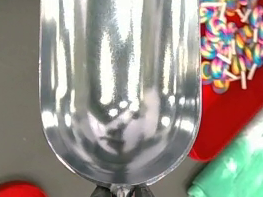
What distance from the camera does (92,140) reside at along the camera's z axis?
0.378ft

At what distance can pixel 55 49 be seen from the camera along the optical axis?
0.112 metres

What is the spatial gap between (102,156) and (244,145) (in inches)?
14.89

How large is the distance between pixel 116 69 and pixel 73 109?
17mm

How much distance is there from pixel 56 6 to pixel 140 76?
3.1cm

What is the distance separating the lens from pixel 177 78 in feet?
0.395

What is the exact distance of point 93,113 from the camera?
115mm

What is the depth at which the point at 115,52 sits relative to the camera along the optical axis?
11.5cm

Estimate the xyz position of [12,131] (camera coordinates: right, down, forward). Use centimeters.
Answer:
(-9.8, 2.7, 32.1)

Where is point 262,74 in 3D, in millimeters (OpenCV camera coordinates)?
(149, -27, 449)

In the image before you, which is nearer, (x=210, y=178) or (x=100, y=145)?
(x=100, y=145)

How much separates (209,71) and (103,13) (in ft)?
1.058

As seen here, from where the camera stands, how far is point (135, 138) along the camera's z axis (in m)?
0.118

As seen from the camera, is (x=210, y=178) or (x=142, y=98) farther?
(x=210, y=178)

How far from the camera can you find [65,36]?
0.367ft

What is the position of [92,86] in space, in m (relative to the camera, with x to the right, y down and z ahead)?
(-0.011, -0.003, 0.114)

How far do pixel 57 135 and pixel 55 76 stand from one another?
17mm

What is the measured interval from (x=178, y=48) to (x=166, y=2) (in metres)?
0.014

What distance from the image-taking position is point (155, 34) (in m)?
0.118

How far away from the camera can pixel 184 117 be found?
0.399 feet
